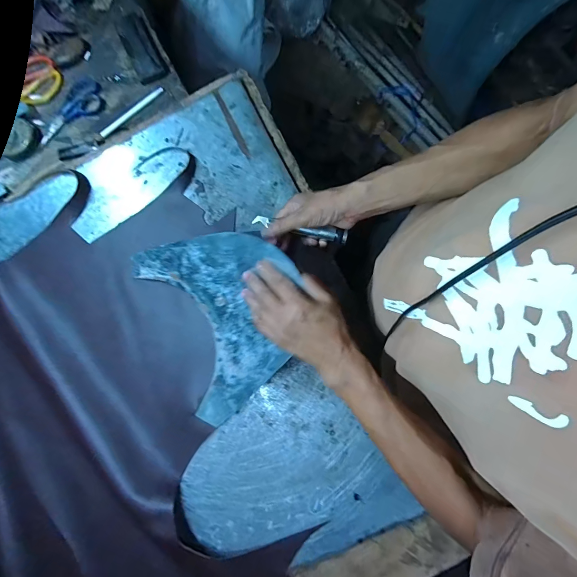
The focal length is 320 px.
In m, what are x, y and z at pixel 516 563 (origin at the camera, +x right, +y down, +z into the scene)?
(0.165, 0.200, 0.233)

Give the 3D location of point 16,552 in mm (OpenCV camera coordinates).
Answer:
(-400, 388, 470)

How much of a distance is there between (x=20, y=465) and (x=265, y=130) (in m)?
0.670

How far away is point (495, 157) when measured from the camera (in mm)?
353

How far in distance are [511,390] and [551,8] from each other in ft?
4.354

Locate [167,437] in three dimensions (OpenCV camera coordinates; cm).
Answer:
(-18.9, 23.3, 50.1)

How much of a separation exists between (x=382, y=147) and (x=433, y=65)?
0.383 m

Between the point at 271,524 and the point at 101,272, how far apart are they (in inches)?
19.06

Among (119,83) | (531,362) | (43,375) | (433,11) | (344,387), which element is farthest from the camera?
(433,11)

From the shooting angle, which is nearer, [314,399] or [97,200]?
[314,399]

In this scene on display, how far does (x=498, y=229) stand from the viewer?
0.777 ft

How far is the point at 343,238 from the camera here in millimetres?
470

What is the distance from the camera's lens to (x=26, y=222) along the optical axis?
1.867ft

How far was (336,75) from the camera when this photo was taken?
1.521 meters

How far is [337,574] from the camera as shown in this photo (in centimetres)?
46.7

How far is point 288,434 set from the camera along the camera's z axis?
0.500 m

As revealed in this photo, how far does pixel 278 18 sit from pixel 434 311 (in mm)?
1635

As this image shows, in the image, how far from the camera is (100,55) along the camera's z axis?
627 mm

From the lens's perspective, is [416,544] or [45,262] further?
[45,262]

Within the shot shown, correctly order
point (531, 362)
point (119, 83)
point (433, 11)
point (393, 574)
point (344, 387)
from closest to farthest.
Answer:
point (531, 362), point (344, 387), point (393, 574), point (119, 83), point (433, 11)

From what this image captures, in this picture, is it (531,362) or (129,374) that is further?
(129,374)

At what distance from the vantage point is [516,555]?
0.778 feet

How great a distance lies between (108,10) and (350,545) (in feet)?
3.517
